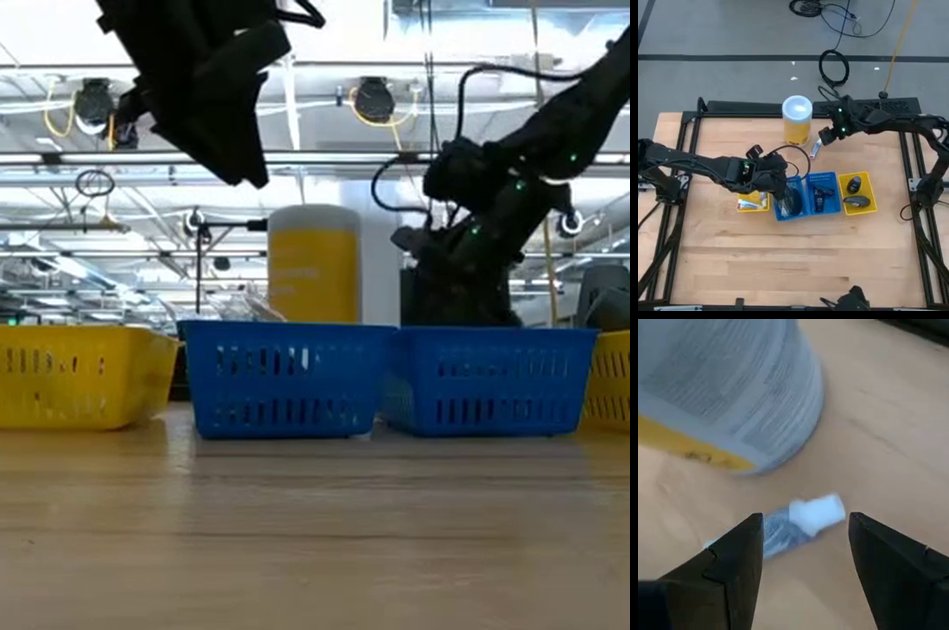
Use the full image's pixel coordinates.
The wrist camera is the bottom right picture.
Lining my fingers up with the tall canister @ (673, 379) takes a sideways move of 44 mm to the left.
